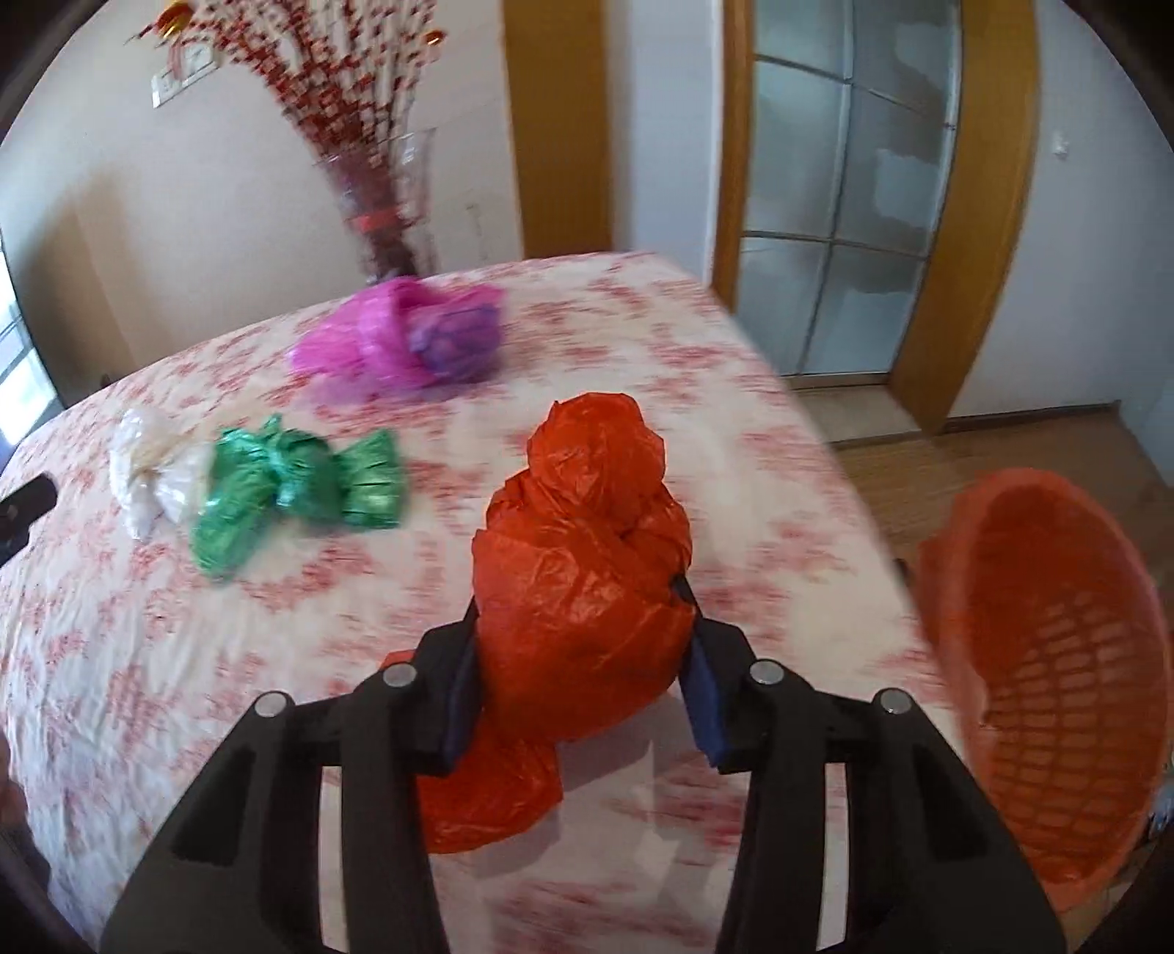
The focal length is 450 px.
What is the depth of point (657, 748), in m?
0.116
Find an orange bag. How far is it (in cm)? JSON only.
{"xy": [580, 548], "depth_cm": 9.6}
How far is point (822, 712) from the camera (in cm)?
6.4
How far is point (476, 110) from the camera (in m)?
0.523
